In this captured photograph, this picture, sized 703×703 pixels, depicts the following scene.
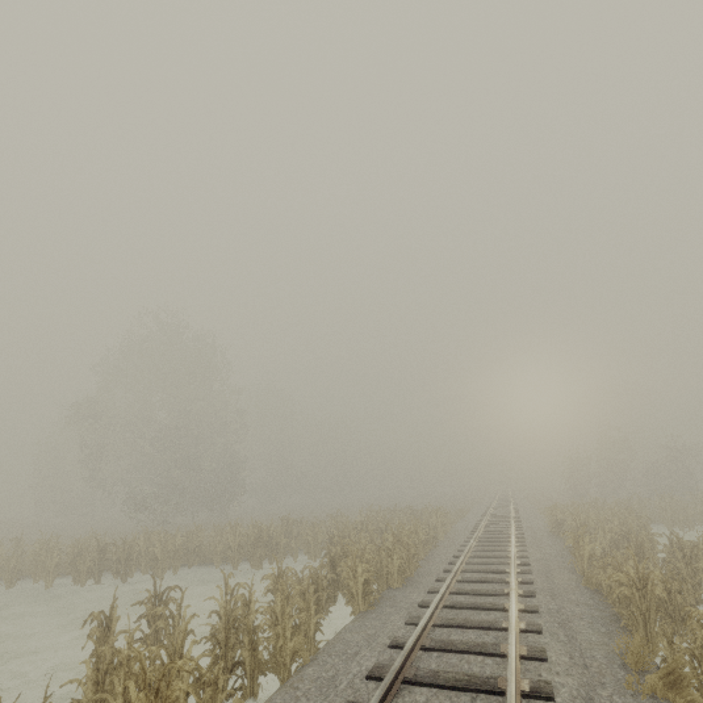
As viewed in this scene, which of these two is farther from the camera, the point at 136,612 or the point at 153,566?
the point at 153,566

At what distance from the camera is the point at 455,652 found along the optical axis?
6677 millimetres

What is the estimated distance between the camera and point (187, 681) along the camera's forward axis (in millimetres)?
5868

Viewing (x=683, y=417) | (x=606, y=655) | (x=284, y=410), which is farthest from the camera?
(x=683, y=417)

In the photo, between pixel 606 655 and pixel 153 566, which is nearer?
pixel 606 655

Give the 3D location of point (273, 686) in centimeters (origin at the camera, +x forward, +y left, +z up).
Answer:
(793, 156, -672)

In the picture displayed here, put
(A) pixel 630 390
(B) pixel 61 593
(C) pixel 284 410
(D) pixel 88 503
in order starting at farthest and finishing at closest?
(A) pixel 630 390
(C) pixel 284 410
(D) pixel 88 503
(B) pixel 61 593

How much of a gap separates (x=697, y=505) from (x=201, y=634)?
89.0 feet

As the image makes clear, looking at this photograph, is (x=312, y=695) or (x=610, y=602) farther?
(x=610, y=602)

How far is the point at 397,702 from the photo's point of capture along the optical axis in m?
5.25

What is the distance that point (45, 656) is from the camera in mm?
9654

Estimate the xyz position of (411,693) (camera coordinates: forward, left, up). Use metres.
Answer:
(5.48, -0.81, -4.67)

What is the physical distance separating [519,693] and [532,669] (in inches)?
38.9

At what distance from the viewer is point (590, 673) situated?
6.15 meters

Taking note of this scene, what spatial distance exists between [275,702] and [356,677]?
121cm

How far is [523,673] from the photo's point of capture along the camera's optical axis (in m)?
5.91

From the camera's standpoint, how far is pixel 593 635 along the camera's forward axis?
760 centimetres
